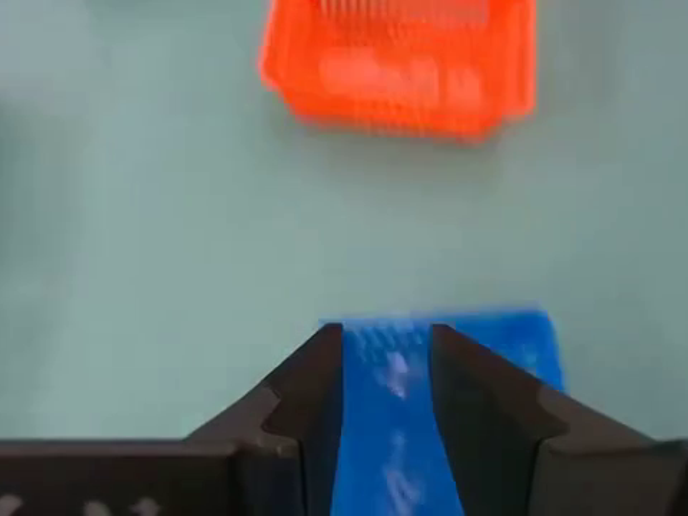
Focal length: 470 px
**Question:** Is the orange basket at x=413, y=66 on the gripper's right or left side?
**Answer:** Right.

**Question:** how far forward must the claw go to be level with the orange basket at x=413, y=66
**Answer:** 241mm.

